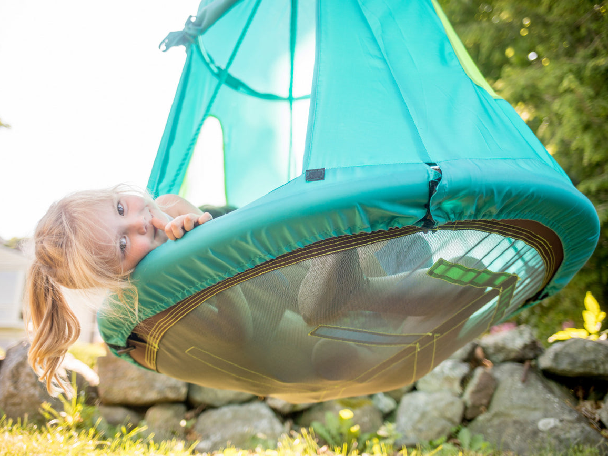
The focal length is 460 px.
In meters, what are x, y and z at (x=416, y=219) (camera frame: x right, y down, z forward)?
(0.20, -0.01, 0.81)

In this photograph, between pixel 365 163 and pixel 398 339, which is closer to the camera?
pixel 365 163

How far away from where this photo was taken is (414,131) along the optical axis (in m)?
0.89

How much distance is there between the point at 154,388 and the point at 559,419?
2092 mm

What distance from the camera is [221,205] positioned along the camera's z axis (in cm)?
215

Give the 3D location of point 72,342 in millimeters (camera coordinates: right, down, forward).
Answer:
(-558, 276, 1092)

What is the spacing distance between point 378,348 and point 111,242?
72 cm

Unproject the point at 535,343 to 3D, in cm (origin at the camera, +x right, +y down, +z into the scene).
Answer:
(136, 68, 269)

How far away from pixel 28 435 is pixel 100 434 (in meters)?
0.32

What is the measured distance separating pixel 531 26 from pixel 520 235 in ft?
7.78

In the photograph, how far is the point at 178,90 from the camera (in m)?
2.25

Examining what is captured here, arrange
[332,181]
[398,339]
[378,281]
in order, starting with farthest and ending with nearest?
1. [398,339]
2. [378,281]
3. [332,181]

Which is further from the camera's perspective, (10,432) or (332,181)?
(10,432)

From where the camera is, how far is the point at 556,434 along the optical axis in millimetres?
2048

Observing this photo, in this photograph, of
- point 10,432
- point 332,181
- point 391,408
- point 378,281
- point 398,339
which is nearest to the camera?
point 332,181

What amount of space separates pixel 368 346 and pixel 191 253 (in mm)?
560

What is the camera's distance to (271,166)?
7.25 feet

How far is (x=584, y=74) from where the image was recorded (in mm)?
2489

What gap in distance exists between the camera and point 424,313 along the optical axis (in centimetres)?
111

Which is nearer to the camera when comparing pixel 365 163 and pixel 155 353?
pixel 365 163

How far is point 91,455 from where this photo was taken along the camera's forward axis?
1.83 metres

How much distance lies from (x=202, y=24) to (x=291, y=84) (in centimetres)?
51

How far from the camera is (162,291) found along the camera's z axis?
96cm
